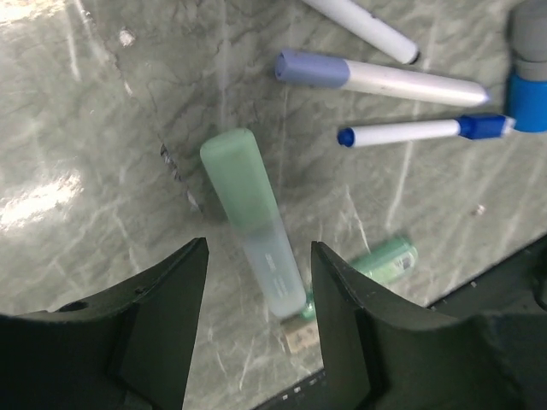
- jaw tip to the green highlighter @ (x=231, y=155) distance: 4.2 cm
